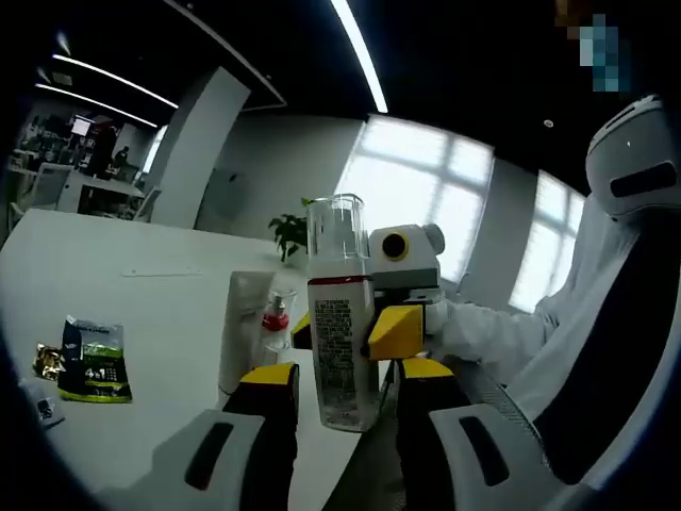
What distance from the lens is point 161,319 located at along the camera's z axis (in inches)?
11.71

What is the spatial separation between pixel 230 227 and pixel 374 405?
140.10 inches

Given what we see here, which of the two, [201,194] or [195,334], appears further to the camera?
[201,194]

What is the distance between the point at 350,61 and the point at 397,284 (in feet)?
9.15

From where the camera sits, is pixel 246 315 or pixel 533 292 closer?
pixel 246 315

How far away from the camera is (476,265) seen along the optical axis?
2259 mm

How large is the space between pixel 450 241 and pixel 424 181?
2.536 ft

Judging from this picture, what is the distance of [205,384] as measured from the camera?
228 mm

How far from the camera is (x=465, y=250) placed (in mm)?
2338

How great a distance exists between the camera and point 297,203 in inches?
112.43

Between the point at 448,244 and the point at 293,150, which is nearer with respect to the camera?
the point at 448,244

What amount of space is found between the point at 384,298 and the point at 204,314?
15.39 inches

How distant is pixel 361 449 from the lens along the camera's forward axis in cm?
21.9

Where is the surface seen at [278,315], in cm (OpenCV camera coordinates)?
(-8.0, 7.0, 25.2)

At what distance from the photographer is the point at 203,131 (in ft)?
7.26

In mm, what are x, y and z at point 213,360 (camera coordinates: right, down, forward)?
(-208, 163, 284)

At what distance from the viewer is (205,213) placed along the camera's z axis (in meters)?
3.27
